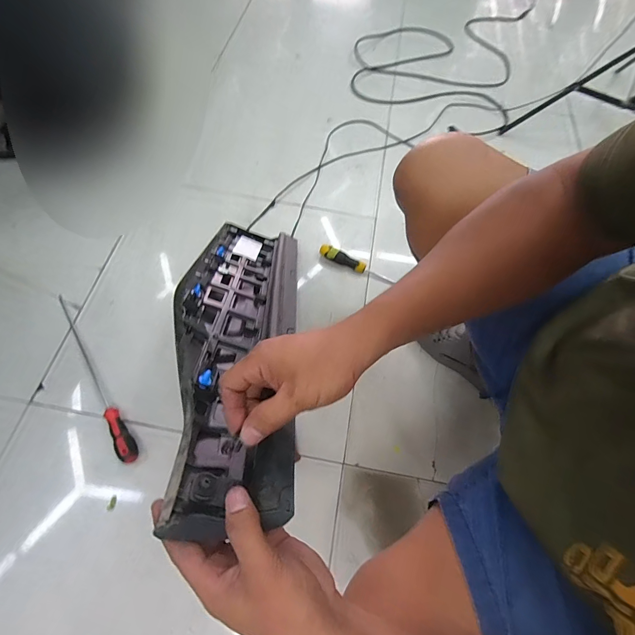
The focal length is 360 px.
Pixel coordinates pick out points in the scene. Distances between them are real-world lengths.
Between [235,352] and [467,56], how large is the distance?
1468 mm

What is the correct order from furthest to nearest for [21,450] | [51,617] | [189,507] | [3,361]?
1. [3,361]
2. [21,450]
3. [51,617]
4. [189,507]

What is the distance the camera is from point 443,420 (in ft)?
2.353

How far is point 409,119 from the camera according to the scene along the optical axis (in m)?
1.197

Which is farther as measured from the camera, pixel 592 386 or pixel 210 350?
pixel 210 350

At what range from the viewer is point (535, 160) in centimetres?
113.0

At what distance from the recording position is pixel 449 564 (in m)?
0.338

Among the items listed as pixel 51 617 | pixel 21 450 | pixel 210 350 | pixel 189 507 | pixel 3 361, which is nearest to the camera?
pixel 189 507

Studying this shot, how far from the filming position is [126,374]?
704mm

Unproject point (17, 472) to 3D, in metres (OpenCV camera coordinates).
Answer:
(-0.535, 0.277, 0.636)

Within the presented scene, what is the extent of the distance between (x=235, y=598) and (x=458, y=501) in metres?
0.252

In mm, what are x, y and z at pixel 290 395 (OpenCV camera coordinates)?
(-20, 58, 263)

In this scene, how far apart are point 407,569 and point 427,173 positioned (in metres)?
0.413

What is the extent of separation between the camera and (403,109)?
3.885ft

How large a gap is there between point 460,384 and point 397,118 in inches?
36.57

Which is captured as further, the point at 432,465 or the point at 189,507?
the point at 432,465

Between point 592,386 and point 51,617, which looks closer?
point 592,386

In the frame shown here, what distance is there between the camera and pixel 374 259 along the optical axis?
2.746ft

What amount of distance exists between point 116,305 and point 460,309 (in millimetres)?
719

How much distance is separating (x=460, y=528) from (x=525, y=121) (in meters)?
1.231

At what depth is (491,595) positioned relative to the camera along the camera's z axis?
30.5cm

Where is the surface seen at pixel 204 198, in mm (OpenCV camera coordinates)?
(-298, -313, 942)

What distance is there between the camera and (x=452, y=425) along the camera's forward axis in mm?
713
